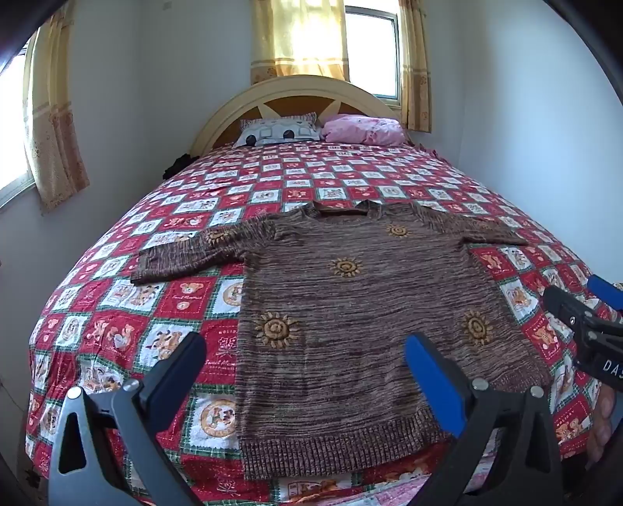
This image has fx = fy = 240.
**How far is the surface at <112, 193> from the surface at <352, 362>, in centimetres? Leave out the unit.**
192

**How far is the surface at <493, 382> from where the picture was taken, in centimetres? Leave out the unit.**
19

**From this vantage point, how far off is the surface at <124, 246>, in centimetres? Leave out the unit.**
49

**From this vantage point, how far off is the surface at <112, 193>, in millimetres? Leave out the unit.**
1283

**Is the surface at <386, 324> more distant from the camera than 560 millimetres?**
No.

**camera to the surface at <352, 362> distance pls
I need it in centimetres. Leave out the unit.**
25

